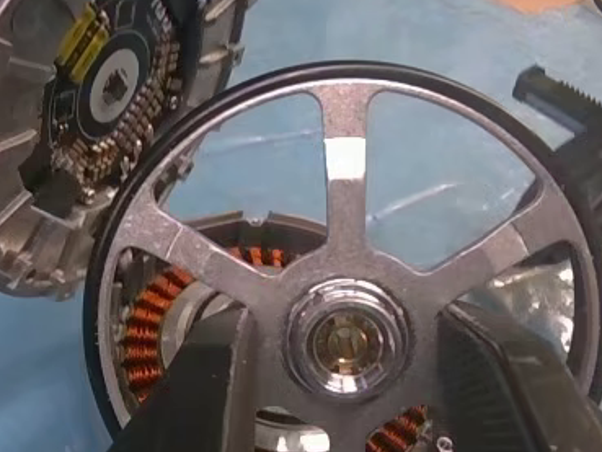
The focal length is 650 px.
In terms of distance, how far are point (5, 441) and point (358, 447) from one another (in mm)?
98

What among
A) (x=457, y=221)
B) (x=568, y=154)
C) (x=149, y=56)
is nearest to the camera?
(x=149, y=56)

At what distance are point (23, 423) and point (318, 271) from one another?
0.335ft

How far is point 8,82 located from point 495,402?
8.6 cm

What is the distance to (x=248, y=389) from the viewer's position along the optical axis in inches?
2.90

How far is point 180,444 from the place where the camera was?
0.205ft

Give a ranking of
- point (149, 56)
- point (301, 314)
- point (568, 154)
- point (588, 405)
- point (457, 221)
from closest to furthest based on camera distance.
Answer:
point (588, 405), point (301, 314), point (149, 56), point (568, 154), point (457, 221)

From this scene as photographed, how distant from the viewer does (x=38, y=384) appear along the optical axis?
0.537 feet

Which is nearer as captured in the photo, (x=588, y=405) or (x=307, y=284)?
(x=588, y=405)

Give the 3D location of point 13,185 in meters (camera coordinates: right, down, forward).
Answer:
(-0.052, -0.007, 0.115)

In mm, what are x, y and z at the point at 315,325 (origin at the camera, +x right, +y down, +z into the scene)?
(2, 15, 94)

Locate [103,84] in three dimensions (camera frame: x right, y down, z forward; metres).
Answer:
(-0.040, -0.029, 0.131)

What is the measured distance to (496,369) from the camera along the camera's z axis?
7.3cm

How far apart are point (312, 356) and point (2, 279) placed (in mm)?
65

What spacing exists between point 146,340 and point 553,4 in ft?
1.95

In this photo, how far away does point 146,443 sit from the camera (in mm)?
64

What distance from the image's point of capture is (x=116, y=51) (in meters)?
0.13

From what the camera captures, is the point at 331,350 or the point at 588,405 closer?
the point at 588,405

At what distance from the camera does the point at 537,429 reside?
64mm

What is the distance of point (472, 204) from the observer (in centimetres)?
29.4

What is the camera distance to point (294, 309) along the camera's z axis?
3.71 inches

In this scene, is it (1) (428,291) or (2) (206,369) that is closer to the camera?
(2) (206,369)

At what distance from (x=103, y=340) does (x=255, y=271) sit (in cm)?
2.8
